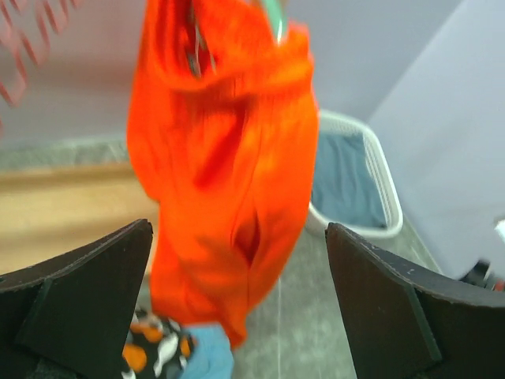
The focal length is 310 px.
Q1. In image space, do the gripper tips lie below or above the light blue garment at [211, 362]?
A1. above

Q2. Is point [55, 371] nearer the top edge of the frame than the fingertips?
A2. no

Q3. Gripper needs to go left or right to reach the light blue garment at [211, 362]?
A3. left

